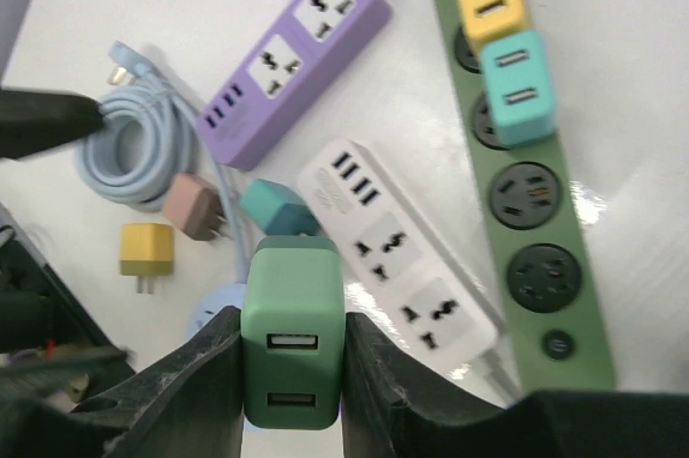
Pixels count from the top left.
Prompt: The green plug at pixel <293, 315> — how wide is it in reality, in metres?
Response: Approximately 0.025 m.

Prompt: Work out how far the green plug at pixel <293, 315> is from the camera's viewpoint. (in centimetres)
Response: Its depth is about 11.3 cm.

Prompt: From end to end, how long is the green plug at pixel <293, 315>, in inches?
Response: I'd guess 2.2 in.

